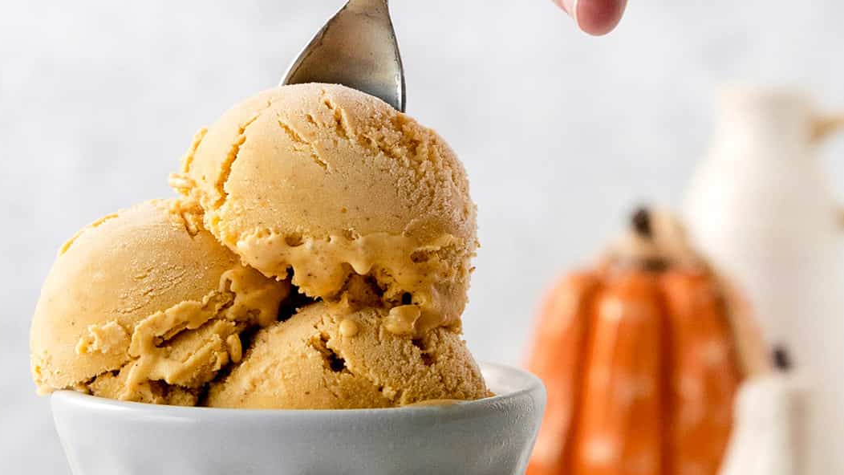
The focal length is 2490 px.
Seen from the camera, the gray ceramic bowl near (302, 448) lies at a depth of 495 mm.
